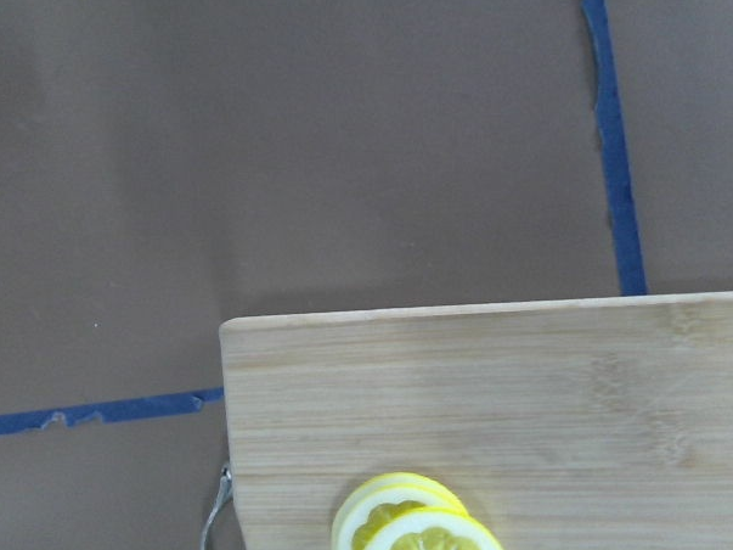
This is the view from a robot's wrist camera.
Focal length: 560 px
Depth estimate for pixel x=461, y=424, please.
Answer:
about 22.3 cm
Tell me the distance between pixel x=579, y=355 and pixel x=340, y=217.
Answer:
about 11.2 cm
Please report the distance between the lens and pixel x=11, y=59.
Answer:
about 26.2 cm
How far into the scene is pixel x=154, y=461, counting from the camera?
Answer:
about 26.3 cm
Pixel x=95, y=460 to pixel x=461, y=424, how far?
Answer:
about 17.5 cm
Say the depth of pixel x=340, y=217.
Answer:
about 24.4 cm
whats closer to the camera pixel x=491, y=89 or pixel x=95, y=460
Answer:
pixel x=491, y=89
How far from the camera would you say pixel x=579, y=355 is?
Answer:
about 21.5 cm
